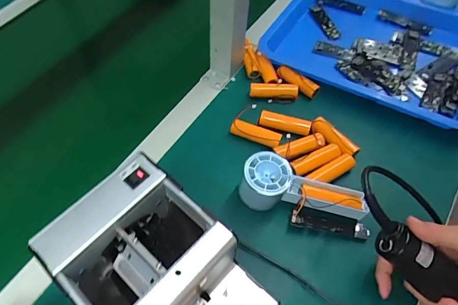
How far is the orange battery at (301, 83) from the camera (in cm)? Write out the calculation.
Endpoints: (277, 68), (316, 93)
Actual span ~ 7.1 cm
Span in pixels = sqrt((316 - 277)**2 + (93 - 68)**2) = 46 px
Focal length ~ 360 px
Depth = focal length * actual span / span in pixels = 360 * 7.1 / 46 = 55.6 cm
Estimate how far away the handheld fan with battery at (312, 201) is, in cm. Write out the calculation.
Endpoints: (240, 181), (370, 233)
Actual span ~ 17.0 cm
Span in pixels = sqrt((370 - 240)**2 + (233 - 181)**2) = 140 px
Depth = focal length * actual span / span in pixels = 360 * 17.0 / 140 = 43.7 cm
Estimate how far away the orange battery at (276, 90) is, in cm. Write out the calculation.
Endpoints: (249, 90), (298, 91)
Actual span ~ 7.5 cm
Span in pixels = sqrt((298 - 249)**2 + (91 - 90)**2) = 49 px
Depth = focal length * actual span / span in pixels = 360 * 7.5 / 49 = 55.1 cm
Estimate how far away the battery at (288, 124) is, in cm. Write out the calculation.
Endpoints: (259, 117), (310, 129)
Actual span ~ 7.5 cm
Span in pixels = sqrt((310 - 259)**2 + (129 - 117)**2) = 52 px
Depth = focal length * actual span / span in pixels = 360 * 7.5 / 52 = 51.9 cm
